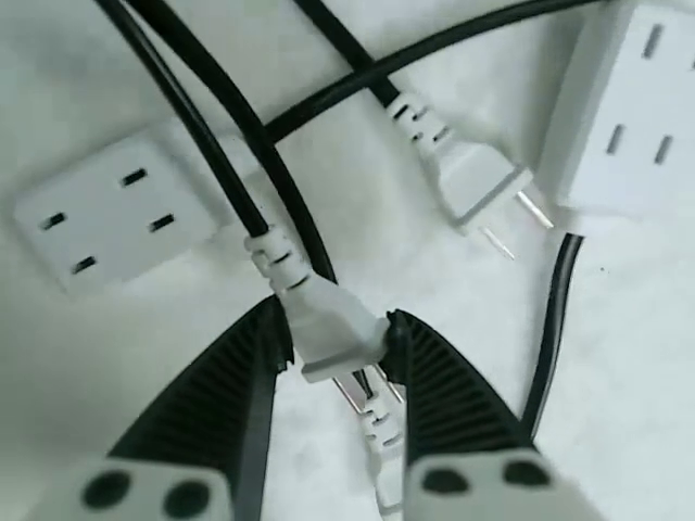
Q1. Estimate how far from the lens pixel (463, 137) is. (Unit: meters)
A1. Its depth is about 0.13 meters.

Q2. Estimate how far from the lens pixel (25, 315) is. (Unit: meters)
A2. Its depth is about 0.15 meters.

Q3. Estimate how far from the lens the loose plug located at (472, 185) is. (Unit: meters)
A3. Its depth is about 0.13 meters.

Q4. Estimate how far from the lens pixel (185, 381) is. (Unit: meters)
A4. Its depth is about 0.10 meters.

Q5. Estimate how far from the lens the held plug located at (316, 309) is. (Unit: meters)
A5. Its depth is about 0.12 meters.

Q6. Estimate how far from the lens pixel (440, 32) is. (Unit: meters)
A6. Its depth is about 0.13 meters.

